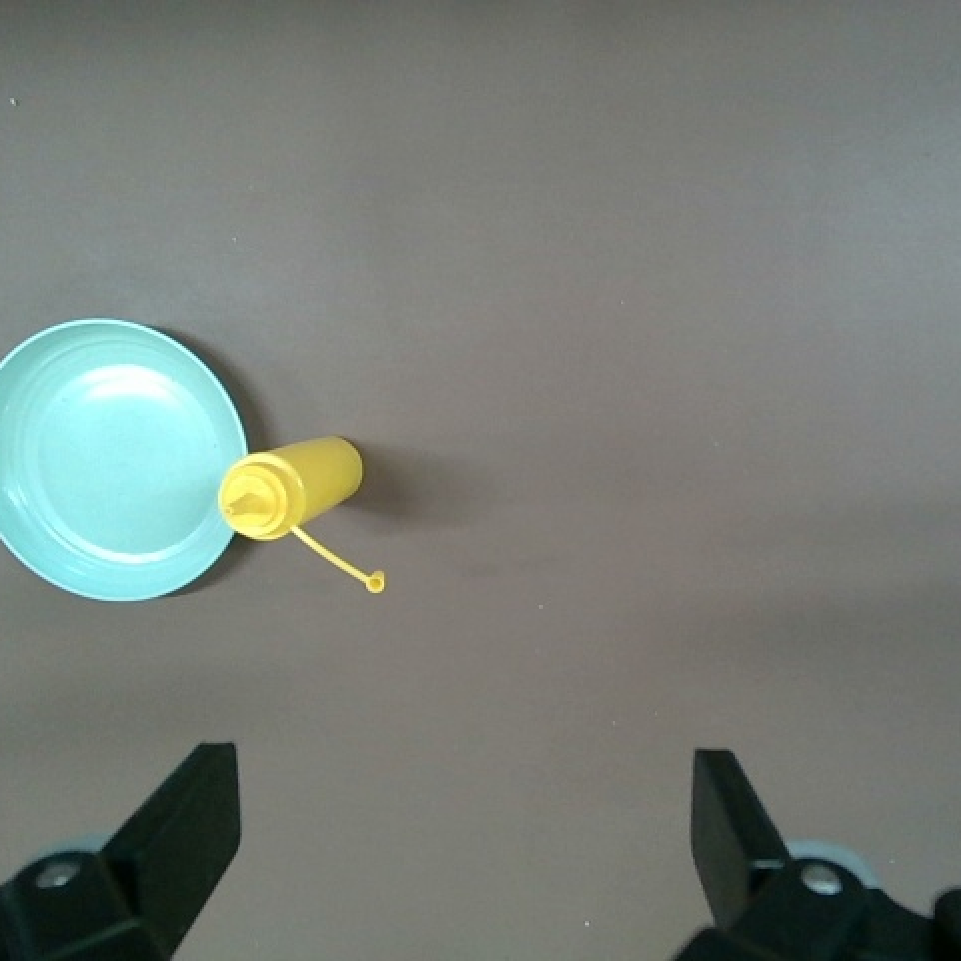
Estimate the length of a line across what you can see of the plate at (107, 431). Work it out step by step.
True size: about 19.7 cm
Edge pixels: (80, 593), (131, 324)
Apparent size = sqrt((131 - 80)^2 + (593 - 324)^2) = 274 px
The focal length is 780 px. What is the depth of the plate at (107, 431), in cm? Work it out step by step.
Distance from the camera = focal length * true size / apparent size = 780 * 19.7 / 274 = 56.1 cm
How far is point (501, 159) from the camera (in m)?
0.52
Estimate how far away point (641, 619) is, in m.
0.57
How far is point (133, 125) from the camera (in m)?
0.53
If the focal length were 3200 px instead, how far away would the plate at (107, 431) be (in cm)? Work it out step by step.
Distance from the camera = focal length * true size / apparent size = 3200 * 19.7 / 274 = 230.1 cm
